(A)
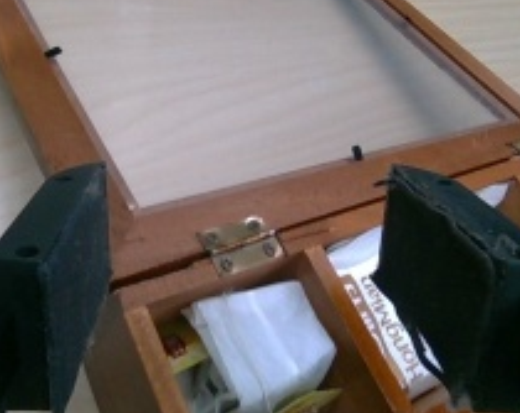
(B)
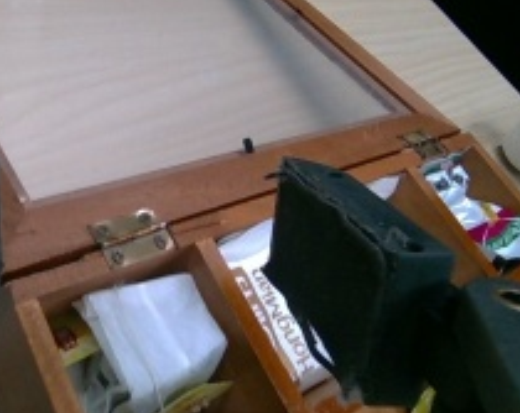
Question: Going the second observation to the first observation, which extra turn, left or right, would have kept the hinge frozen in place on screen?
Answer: Right

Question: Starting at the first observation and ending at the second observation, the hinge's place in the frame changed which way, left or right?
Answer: Left

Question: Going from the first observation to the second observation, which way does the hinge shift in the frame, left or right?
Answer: Left

